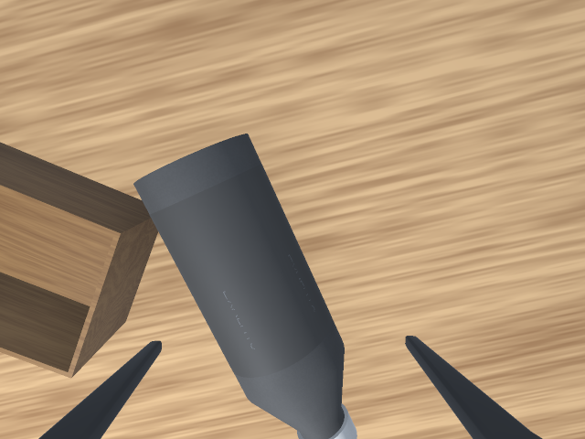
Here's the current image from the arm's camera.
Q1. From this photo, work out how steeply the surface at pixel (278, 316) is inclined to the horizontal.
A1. 22°.

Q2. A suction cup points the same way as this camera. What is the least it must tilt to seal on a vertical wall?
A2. 78°.

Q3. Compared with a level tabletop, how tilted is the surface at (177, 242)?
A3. 33°.

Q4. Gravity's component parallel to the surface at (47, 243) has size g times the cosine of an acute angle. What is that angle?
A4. 90°.

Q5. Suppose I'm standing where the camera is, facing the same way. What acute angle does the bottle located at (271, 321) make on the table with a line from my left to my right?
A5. 66°.

